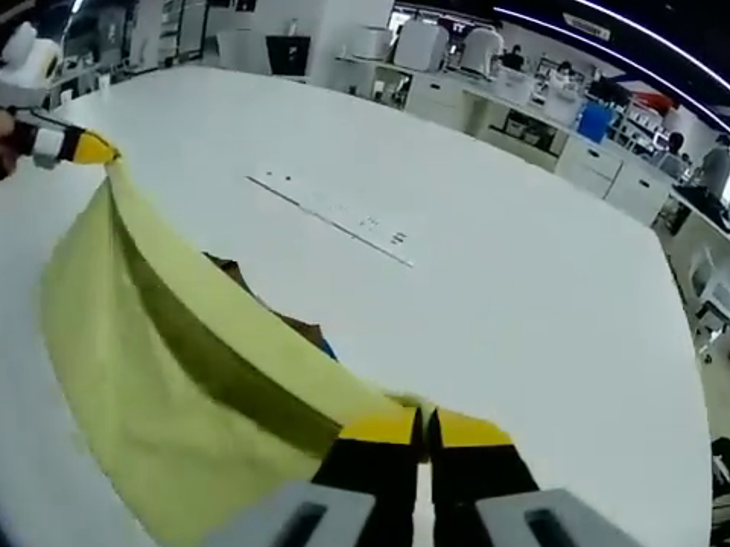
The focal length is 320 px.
- Which is closest to the camera between the template at (x=335, y=218) and the surface at (x=648, y=215)? Use a full sentence.
- The nearer to the camera, of the template at (x=335, y=218) and the surface at (x=648, y=215), is the template at (x=335, y=218).
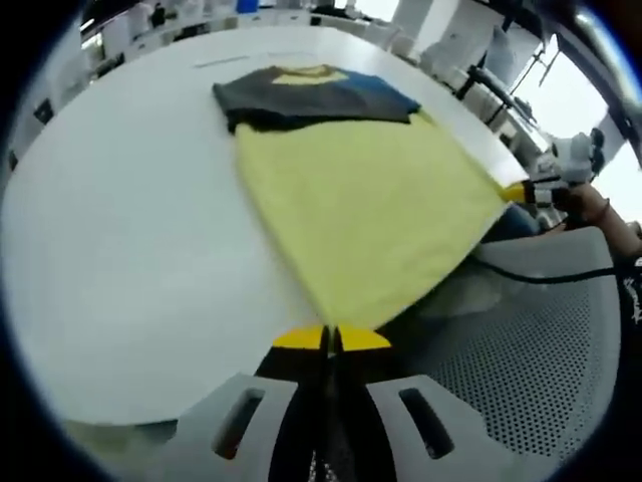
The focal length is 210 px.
- Which is closest to the camera between the yellow garment at (x=366, y=206) and the surface at (x=342, y=135)? Use a full sentence.
- The nearer to the camera, of the yellow garment at (x=366, y=206) and the surface at (x=342, y=135), is the yellow garment at (x=366, y=206).
